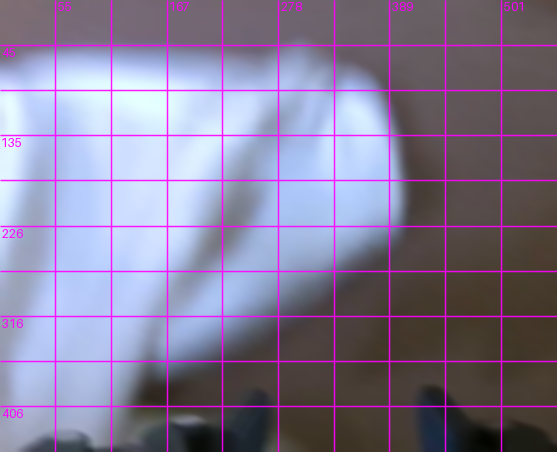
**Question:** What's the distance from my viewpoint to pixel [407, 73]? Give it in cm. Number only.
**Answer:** 35.4

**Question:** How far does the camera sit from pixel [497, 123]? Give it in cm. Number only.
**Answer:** 30.8

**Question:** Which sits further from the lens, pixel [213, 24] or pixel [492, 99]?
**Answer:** pixel [213, 24]

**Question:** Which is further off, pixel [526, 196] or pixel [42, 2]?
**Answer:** pixel [42, 2]

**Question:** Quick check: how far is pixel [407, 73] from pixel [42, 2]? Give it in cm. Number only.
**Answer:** 50.8

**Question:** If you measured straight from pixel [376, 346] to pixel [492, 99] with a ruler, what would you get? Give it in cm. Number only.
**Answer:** 19.5

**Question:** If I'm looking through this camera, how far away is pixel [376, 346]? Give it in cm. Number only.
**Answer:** 21.3

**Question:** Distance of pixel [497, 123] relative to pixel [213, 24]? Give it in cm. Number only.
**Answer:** 25.9

